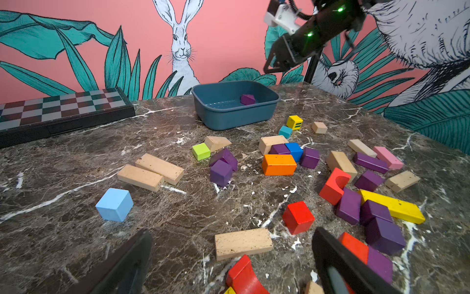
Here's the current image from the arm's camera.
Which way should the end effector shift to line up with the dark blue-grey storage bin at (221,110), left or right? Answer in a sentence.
To bring the tool in line with the dark blue-grey storage bin, nudge it left.
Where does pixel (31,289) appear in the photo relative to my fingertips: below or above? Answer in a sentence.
Pixel (31,289) appears below the fingertips in the photo.
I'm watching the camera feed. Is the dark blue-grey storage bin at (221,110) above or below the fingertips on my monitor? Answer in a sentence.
In the frame, the dark blue-grey storage bin at (221,110) is above the fingertips.
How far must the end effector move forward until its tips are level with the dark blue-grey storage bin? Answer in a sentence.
The fingertips would come level with the dark blue-grey storage bin after a forward move of 319 mm.
